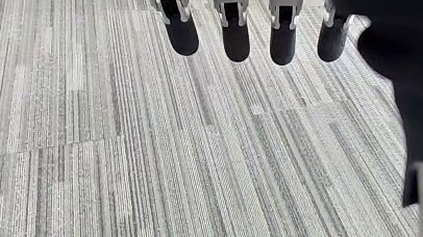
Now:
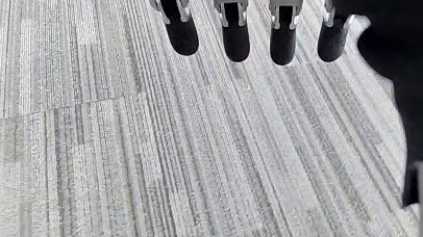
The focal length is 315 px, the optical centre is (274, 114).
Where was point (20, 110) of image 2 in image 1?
[8, 149]
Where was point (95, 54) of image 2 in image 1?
[81, 99]
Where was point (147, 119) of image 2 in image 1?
[123, 159]
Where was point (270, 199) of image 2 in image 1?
[228, 235]
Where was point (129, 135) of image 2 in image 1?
[106, 174]
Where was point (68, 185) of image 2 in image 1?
[45, 219]
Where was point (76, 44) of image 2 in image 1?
[65, 90]
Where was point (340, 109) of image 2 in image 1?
[297, 155]
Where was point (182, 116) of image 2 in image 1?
[155, 158]
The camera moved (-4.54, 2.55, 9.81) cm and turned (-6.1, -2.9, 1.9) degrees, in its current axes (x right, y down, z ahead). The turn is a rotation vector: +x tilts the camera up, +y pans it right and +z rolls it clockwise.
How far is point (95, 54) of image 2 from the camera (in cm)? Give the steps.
Match in image 1: (81, 99)
Lens distortion: small
Without the rotation = (81, 99) rotated by (6.1, 2.9, -1.9) degrees = (100, 72)
Disparity in y = 72 - 54 = 18 px
Pixels from centre = 72 - 114 = -42 px
Depth = (focal length × move down - pixels from centre × move ahead) / disparity = (315 × 2.55 - (-42) × 9.81) / 18 = (803.25 - (-412.02)) / 18 = 1215.27 / 18 = 67.5 cm
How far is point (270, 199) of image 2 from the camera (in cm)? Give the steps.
Match in image 1: (228, 235)
Lens distortion: small
Without the rotation = (228, 235) rotated by (6.1, 2.9, -1.9) degrees = (249, 198)
Disparity in x = 249 - 270 = -21 px
Pixels from centre = 249 - 274 = -25 px
Depth = (focal length × move right - pixels from centre × move ahead) / disparity = (315 × (-4.54) - (-25) × 9.81) / (-21) = (-1430.1 - (-245.25)) / (-21) = -1184.85 / (-21) = 56.4 cm
